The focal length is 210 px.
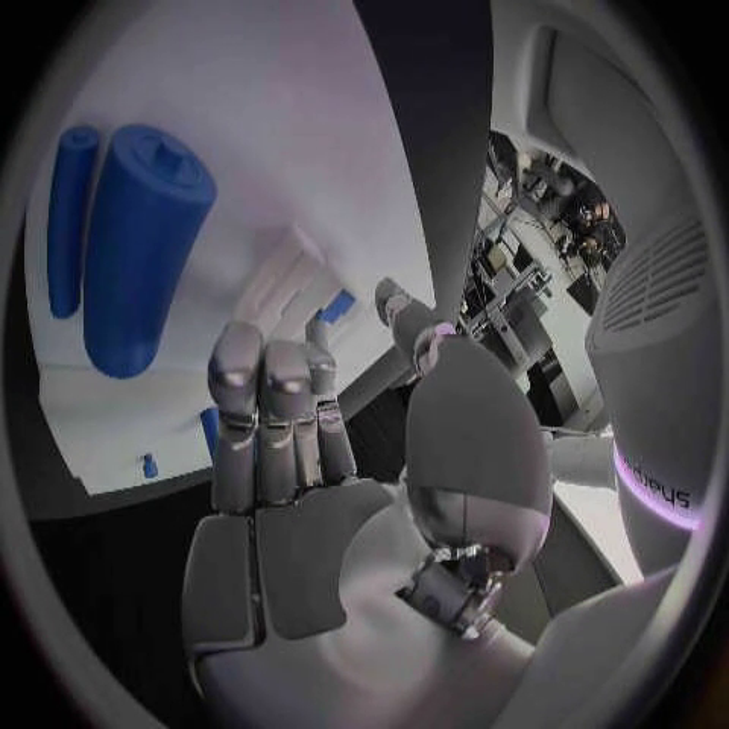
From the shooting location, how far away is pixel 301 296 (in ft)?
0.39

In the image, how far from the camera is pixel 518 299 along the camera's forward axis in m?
1.03

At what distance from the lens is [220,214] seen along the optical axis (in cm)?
6.6

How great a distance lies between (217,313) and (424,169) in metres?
0.14

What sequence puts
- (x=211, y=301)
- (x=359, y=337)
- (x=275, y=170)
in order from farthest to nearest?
(x=359, y=337), (x=211, y=301), (x=275, y=170)

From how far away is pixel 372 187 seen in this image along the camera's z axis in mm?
100

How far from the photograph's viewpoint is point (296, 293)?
118 millimetres

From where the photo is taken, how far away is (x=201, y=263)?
0.243 ft

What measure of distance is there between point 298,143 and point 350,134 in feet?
0.08

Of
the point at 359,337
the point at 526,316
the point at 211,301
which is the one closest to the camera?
the point at 211,301

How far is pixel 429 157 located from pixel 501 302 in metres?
1.25

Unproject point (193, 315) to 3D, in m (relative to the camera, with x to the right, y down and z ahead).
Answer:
(-0.091, -0.021, 0.089)

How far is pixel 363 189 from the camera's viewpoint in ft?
0.32

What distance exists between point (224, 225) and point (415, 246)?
0.15 m

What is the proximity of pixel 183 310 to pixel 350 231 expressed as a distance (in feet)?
0.34

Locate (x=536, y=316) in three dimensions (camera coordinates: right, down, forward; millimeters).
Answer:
(1097, -225, 976)

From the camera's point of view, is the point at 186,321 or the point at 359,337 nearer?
the point at 186,321

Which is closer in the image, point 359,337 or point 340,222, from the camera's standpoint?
point 340,222

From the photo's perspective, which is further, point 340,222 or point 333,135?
point 340,222

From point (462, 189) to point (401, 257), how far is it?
73 mm

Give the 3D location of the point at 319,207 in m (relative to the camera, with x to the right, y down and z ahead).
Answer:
(-0.021, -0.064, 0.093)

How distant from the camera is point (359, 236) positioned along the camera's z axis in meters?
0.12

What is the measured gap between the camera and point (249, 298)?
99mm
